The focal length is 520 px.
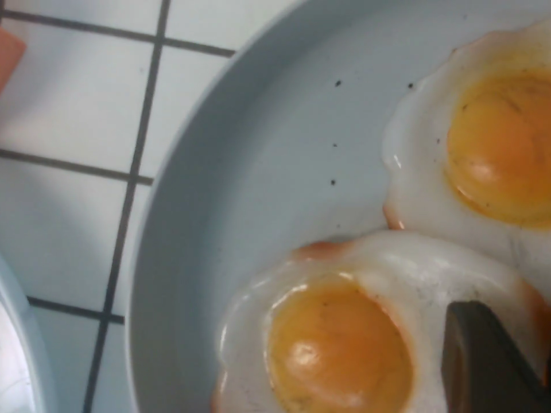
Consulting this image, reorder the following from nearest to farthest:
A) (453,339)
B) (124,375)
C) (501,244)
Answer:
(453,339) → (501,244) → (124,375)

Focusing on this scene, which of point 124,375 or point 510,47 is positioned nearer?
point 510,47

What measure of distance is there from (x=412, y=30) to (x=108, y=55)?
88mm

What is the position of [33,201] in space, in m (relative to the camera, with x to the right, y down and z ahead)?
(-0.071, -0.002, 0.159)

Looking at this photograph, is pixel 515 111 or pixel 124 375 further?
pixel 124 375

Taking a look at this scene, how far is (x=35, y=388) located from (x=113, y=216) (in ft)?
0.162

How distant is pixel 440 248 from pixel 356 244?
2.1 cm

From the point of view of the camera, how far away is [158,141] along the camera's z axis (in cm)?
15.5

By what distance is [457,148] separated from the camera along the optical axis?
0.437 feet

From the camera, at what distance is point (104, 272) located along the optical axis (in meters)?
0.156

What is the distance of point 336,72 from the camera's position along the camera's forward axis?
14.3cm

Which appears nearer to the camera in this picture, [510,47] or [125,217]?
[510,47]

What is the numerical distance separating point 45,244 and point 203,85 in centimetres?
6.6

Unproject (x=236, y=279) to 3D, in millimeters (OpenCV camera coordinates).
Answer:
(-11, 20, 147)

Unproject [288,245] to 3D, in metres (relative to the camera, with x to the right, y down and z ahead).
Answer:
(0.004, 0.011, 0.145)

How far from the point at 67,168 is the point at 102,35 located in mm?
40

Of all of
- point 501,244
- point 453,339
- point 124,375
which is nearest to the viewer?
point 453,339

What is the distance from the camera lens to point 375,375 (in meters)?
0.128

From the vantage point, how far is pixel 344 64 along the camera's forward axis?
14.3cm

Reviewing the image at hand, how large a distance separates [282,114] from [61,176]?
0.224 ft

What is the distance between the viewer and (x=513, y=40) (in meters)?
0.134

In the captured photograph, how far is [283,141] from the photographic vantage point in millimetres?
146

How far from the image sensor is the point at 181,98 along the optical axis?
15.4 centimetres
